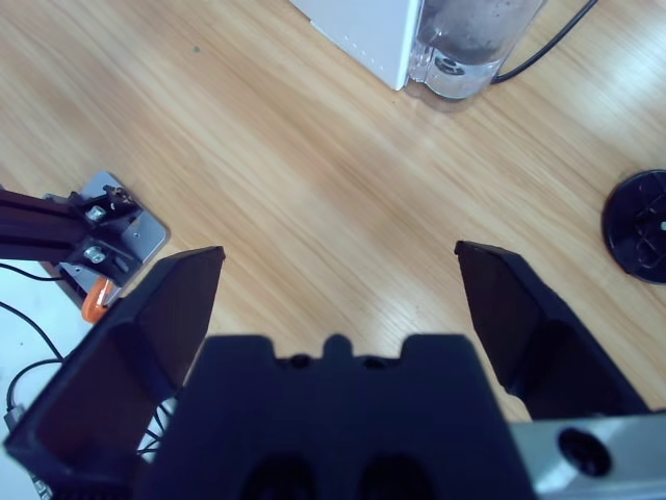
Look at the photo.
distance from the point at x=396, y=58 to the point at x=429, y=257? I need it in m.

~0.184 metres

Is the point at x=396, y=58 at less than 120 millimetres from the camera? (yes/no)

No.

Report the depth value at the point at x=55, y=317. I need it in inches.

I'd estimate 13.8 inches.

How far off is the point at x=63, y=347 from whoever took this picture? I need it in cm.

Depth: 34.8 centimetres.

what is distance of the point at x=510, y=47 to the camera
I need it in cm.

It's 23.4 centimetres away.

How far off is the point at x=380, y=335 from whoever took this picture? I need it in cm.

Roughly 31.2 centimetres from the viewpoint.

